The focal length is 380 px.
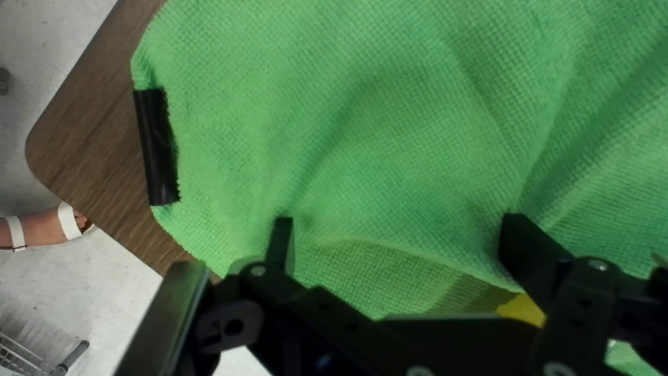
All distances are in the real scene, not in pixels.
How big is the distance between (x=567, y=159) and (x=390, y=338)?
0.372 ft

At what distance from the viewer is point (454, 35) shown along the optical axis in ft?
0.450

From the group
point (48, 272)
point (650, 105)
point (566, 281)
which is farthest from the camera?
point (48, 272)

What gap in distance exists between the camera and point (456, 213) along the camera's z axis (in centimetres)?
15.2

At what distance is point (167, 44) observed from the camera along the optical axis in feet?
0.468

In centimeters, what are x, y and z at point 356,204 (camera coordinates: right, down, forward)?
(0.8, 0.6, 15.1)

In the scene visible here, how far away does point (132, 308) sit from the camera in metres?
1.052

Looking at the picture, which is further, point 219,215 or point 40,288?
point 40,288

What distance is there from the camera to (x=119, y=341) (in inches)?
42.75

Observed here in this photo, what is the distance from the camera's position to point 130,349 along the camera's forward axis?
8.3 centimetres

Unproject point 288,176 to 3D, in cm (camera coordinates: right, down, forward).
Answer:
(-1.9, -0.5, 15.2)

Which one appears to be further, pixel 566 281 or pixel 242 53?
pixel 242 53

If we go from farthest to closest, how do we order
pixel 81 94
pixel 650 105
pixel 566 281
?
pixel 81 94
pixel 650 105
pixel 566 281

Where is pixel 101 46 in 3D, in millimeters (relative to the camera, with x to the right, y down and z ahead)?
(-100, -61, 163)

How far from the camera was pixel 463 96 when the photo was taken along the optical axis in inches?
5.52

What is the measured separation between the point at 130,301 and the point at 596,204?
3.775 feet

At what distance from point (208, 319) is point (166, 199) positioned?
7.3 centimetres

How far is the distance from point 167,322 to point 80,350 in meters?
1.268

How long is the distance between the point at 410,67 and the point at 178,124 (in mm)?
92

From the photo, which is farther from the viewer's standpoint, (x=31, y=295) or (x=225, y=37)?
(x=31, y=295)

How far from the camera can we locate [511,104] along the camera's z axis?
13.9 cm

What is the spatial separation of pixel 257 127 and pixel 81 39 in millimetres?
912

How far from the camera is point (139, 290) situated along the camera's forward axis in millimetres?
1031
